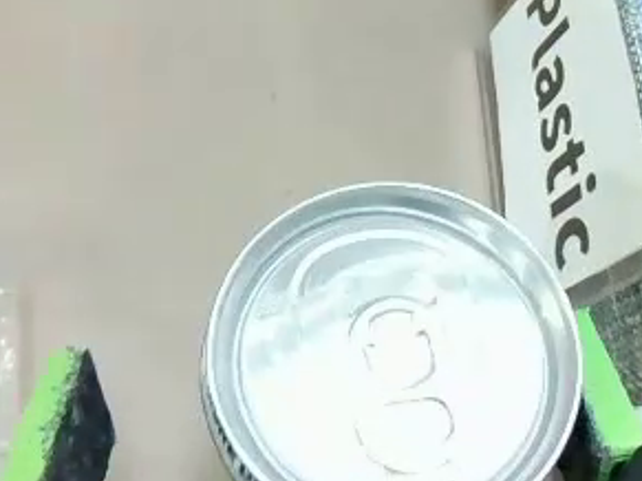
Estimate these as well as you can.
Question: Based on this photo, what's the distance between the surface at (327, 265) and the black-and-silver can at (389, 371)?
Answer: 18 mm

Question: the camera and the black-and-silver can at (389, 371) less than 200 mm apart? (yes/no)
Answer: yes

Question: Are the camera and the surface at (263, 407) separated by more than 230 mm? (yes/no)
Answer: no

